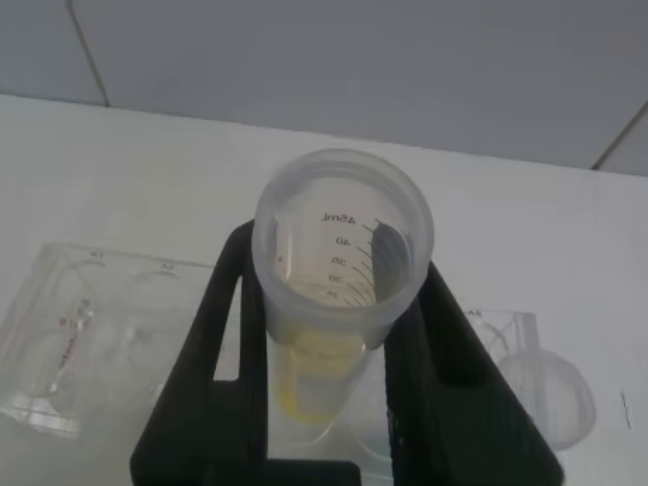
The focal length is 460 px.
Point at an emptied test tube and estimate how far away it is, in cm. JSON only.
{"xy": [345, 226], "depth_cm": 11.1}
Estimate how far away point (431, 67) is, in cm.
31.3
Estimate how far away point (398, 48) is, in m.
0.31
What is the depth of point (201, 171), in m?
0.35
